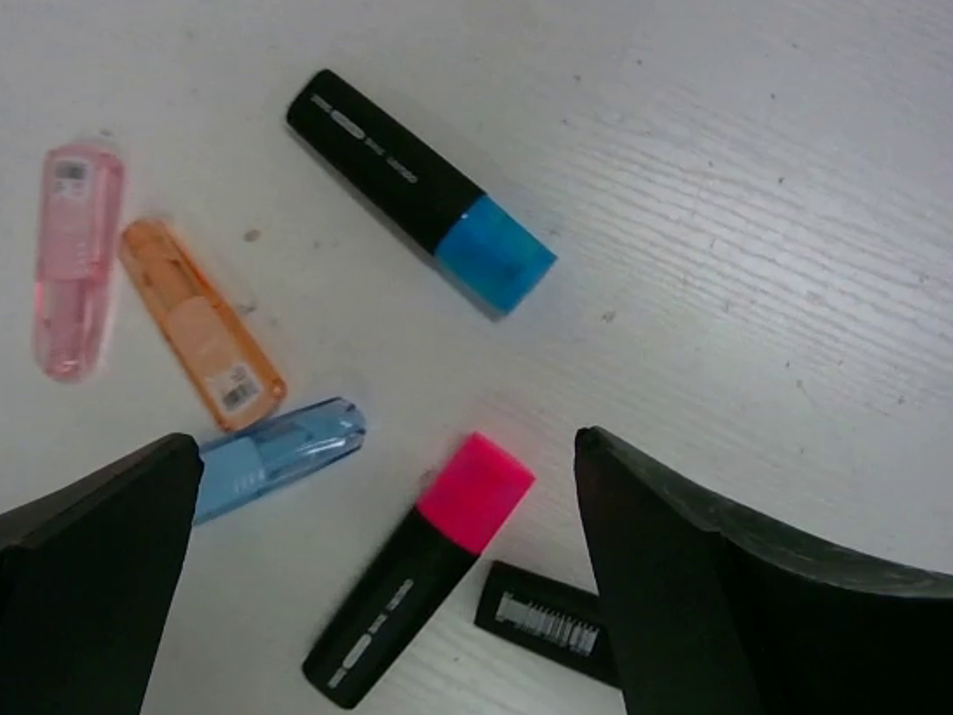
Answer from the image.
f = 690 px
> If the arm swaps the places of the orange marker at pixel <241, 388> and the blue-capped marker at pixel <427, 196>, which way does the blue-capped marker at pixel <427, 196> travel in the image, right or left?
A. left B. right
A.
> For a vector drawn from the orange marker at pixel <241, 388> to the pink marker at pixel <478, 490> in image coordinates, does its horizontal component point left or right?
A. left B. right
B.
